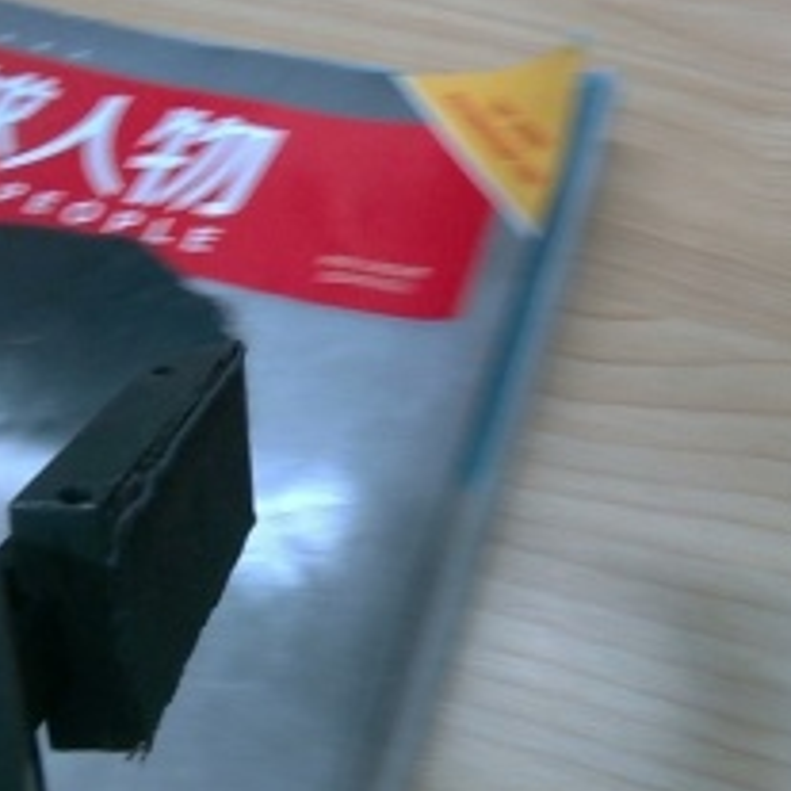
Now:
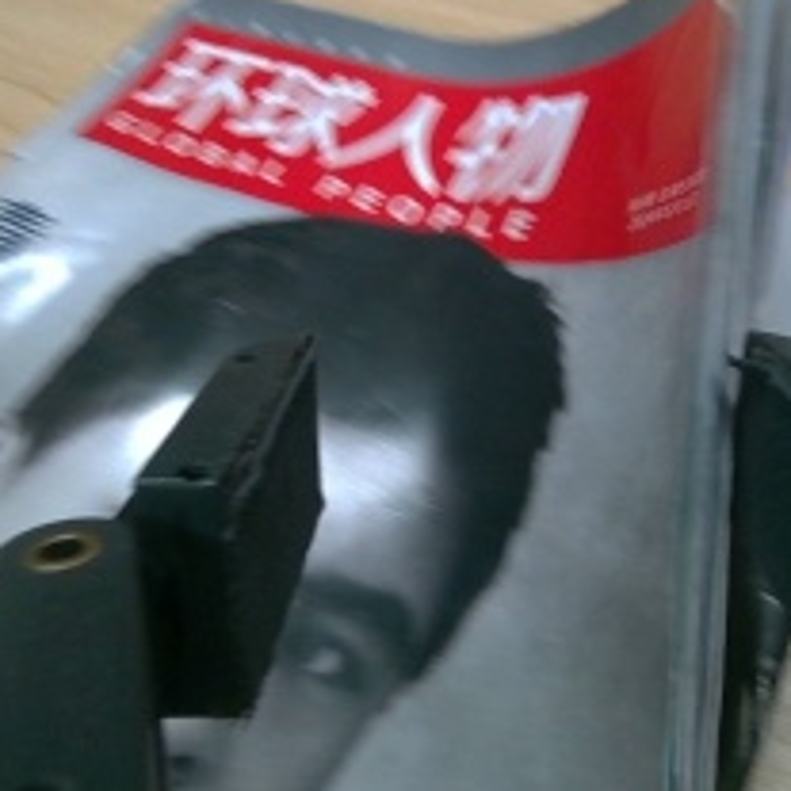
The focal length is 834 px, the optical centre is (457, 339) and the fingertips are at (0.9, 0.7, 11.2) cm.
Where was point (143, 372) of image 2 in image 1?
out of view
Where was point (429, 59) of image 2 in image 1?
[117, 55]
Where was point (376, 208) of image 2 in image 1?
[48, 210]
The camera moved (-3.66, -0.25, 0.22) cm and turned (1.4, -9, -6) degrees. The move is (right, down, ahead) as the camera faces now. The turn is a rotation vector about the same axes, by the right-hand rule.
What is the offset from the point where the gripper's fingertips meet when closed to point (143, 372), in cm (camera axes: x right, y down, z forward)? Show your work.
Same point in image 1: out of view, so can't triangulate
Estimated depth ~ 16.4 cm
Right of the camera = (x - centre x) * depth / focal length = (143 - 457) * 16.4 / 834 = -6.2 cm
Down from the camera = (y - centre y) * depth / focal length = (372 - 339) * 16.4 / 834 = 0.6 cm
From the fingertips = (right, down, depth) - fingertips = (-6.2, 0.6, 16.4) - (0.9, 0.7, 11.2) = (-7.1, -0.1, 5.2) cm
If I closed now, would that point be between the fingertips? no
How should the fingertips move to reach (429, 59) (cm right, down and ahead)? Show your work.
Same point in image 1: (117, 55)
Lens distortion: small
Corrected for the turn = (117, 55) rotated by (-1.4, 9, 6) degrees = (292, 65)
Disparity in x = 292 - 429 = -137 px
Pixels from centre = 292 - 457 = -165 px
Depth = (focal length * move right - pixels from centre * move ahead) / disparity = (834 * (-3.66) - (-165) * 0.22) / (-137) = (-3052.44 - (-36.3)) / (-137) = -3016.14 / (-137) = 22.0 cm
Right of the camera = (x - centre x) * depth / focal length = (429 - 457) * 22.0 / 834 = -0.7 cm
Down from the camera = (y - centre y) * depth / focal length = (59 - 339) * 22.0 / 834 = -7.4 cm
From the fingertips = (right, down, depth) - fingertips = (-0.7, -7.4, 22.0) - (0.9, 0.7, 11.2) = (-1.6, -8.1, 10.8) cm
If I closed now, would that point be between the fingertips? no
